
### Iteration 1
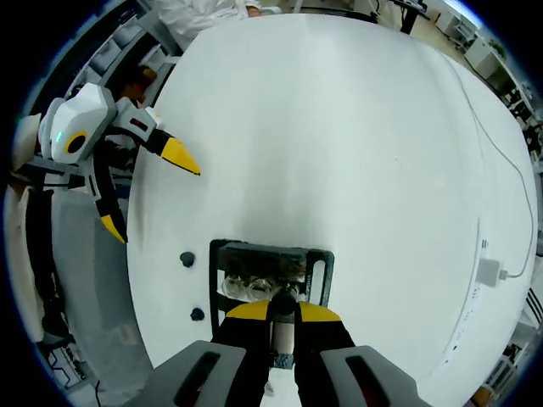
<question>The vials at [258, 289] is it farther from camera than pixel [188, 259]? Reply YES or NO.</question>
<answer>NO</answer>
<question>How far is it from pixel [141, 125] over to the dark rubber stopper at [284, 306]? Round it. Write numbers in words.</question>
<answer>eight inches</answer>
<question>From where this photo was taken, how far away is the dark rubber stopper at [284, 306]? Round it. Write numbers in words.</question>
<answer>four inches</answer>

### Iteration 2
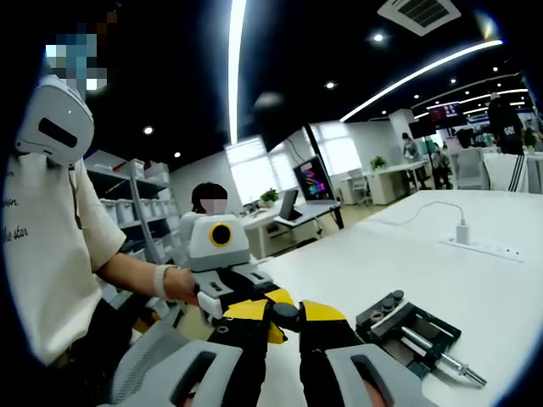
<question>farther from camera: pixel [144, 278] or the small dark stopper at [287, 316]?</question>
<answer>pixel [144, 278]</answer>
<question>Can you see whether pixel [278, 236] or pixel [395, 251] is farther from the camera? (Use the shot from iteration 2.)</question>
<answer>pixel [278, 236]</answer>
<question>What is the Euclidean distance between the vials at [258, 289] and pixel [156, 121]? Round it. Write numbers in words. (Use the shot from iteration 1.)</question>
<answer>seven inches</answer>

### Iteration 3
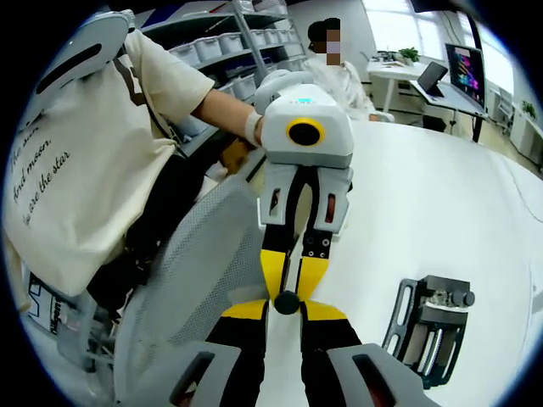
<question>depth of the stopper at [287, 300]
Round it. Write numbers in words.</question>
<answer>five inches</answer>
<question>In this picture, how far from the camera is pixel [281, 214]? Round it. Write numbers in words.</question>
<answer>six inches</answer>

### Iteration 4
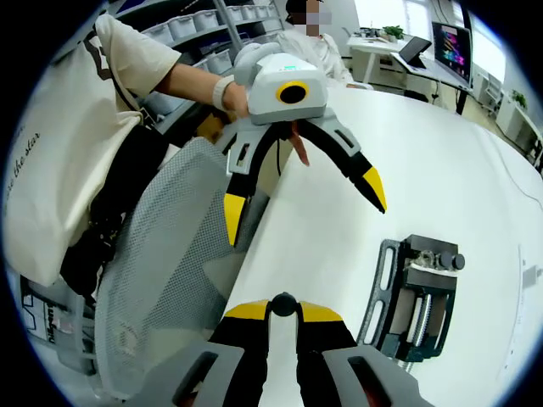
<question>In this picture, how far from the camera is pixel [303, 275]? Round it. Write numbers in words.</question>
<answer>nine inches</answer>
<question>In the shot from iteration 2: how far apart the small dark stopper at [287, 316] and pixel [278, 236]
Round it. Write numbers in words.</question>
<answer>one hundred fifty-five inches</answer>
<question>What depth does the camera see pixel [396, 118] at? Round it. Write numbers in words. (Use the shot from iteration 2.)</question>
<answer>one hundred sixty-nine inches</answer>
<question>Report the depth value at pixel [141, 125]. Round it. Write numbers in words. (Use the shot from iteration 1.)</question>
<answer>five inches</answer>
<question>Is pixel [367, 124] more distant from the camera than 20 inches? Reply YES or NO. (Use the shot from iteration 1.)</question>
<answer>NO</answer>
